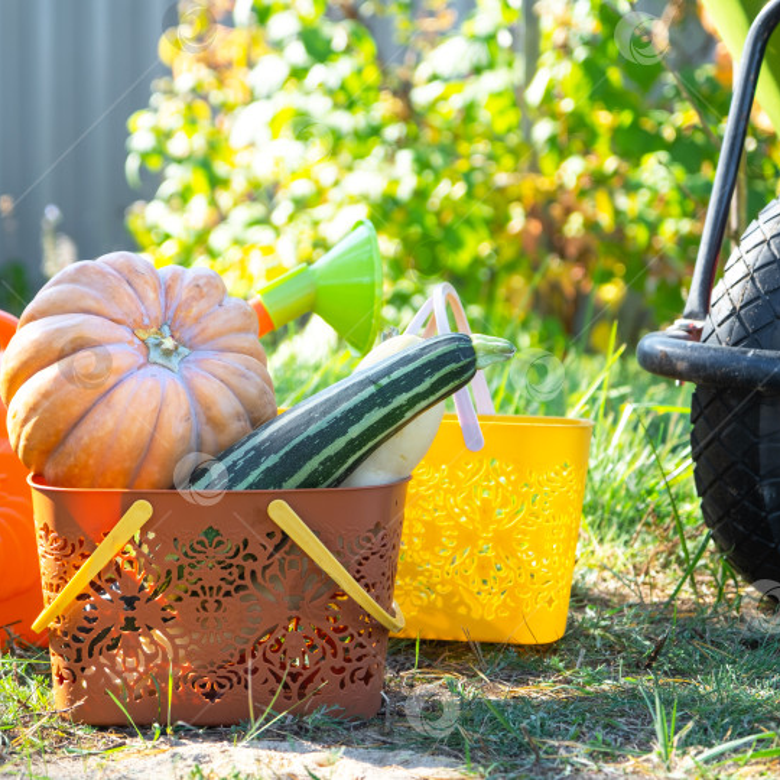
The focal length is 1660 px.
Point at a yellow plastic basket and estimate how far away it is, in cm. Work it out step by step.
Pixel: (494, 530)
Edge pixels: (454, 637), (538, 418)
Size in pixels = √((538 - 454)² + (637 - 418)²) = 235 px
True size ≈ 19.9 cm
Distance = focal length × true size / size in pixels = 1660 × 19.9 / 235 = 140.6 cm
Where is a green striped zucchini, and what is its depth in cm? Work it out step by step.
Pixel: (350, 418)
Edge pixels: (191, 487), (503, 340)
Size in pixels = √((503 - 191)² + (487 - 340)²) = 345 px
True size ≈ 26.1 cm
Distance = focal length × true size / size in pixels = 1660 × 26.1 / 345 = 125.6 cm
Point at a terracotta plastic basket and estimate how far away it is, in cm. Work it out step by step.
Pixel: (218, 601)
Edge pixels: (48, 604), (392, 595)
Size in pixels = √((392 - 48)² + (604 - 595)²) = 344 px
True size ≈ 25.4 cm
Distance = focal length × true size / size in pixels = 1660 × 25.4 / 344 = 122.6 cm
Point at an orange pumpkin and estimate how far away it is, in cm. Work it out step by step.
Pixel: (132, 373)
Edge pixels: (7, 405), (256, 341)
Size in pixels = √((256 - 7)² + (405 - 341)²) = 257 px
True size ≈ 19.7 cm
Distance = focal length × true size / size in pixels = 1660 × 19.7 / 257 = 127.2 cm
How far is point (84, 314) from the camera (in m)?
1.289
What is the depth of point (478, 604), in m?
1.405
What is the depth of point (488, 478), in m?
1.401
